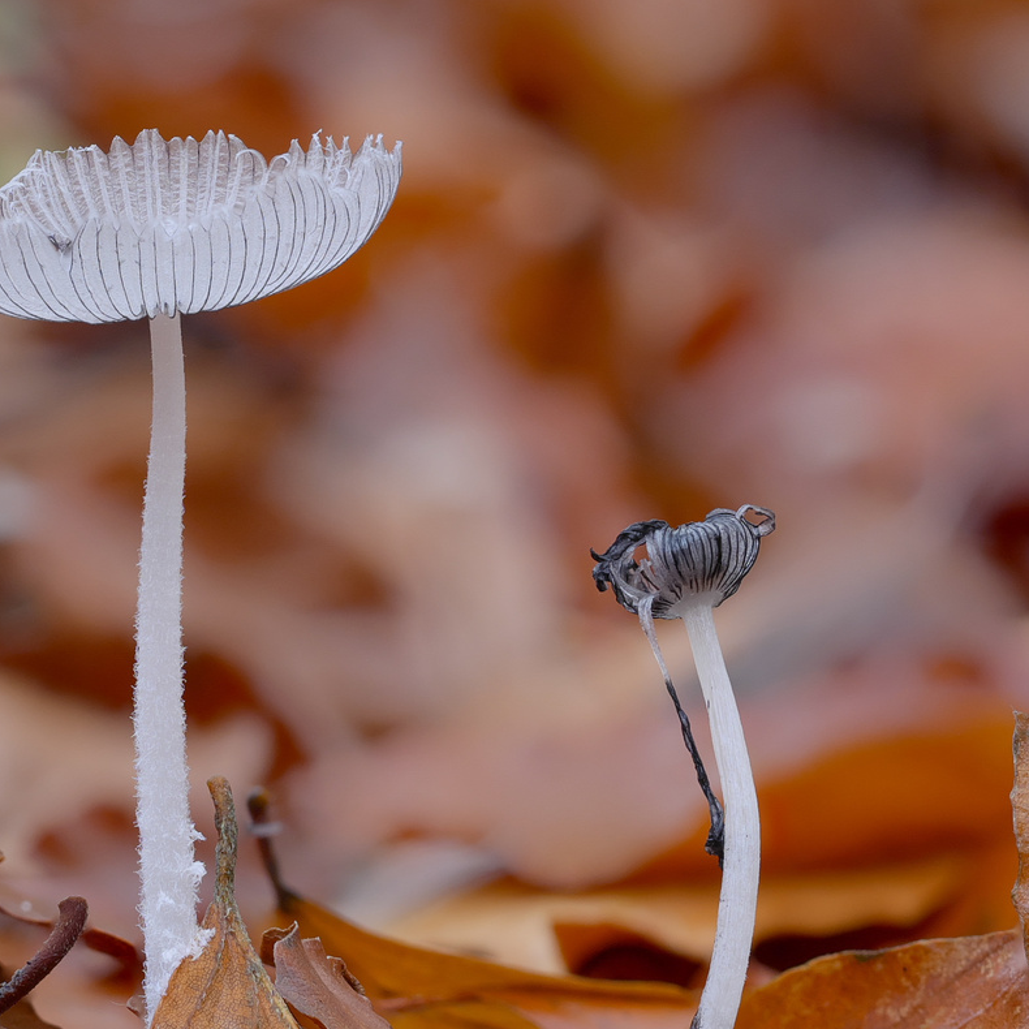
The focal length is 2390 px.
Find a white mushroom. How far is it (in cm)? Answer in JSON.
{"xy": [158, 272], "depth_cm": 15.1}
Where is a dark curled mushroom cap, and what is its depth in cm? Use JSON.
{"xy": [683, 560], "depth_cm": 15.6}
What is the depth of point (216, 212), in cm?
14.9
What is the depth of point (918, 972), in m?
0.171
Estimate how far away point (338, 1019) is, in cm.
15.3
